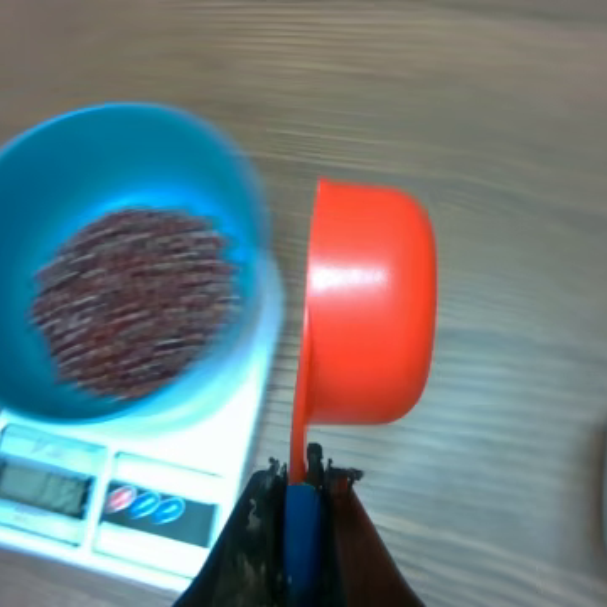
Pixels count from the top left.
What's the approach distance from the fingertips to the blue bowl near (115, 157)?

About 24.8 cm along the axis.

From the wrist camera view, how far is the white scale near (105, 496) from the fingertips?

Estimated at 25.2 cm.

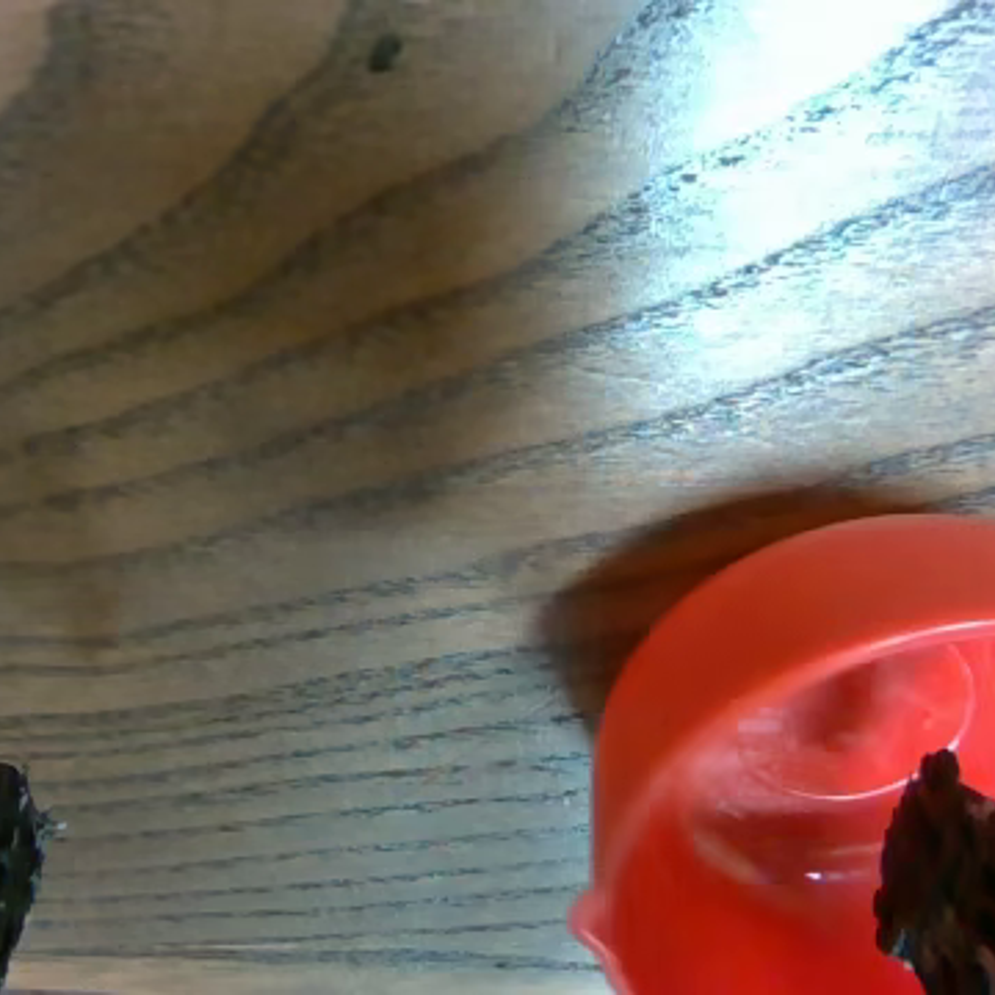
From the wrist camera view, how far is the scoop near (905, 637) from the fingertips?

Estimated at 4.8 cm.

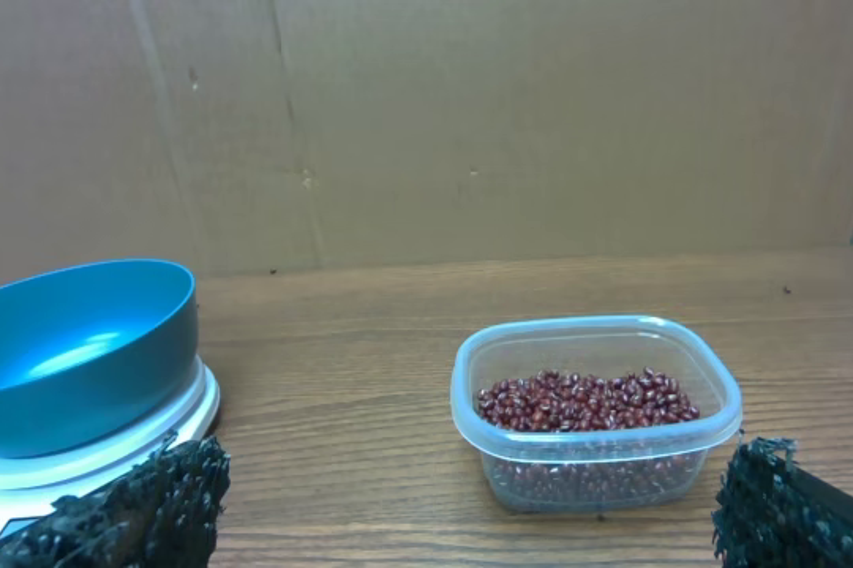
From the wrist camera view, how far is the blue bowl near (89, 328) from the fingertips?

Estimated at 42.9 cm.

